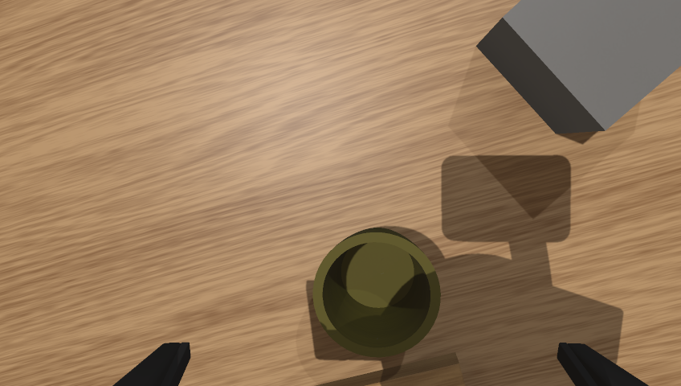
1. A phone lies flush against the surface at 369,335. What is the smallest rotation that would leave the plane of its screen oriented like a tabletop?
84 deg
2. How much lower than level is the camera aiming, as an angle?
83 deg
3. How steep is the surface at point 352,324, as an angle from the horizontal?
84 deg
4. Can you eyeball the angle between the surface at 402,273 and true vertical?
90 deg
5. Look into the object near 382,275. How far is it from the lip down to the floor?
3.6 centimeters
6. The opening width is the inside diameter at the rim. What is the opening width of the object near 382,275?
4.1 centimeters
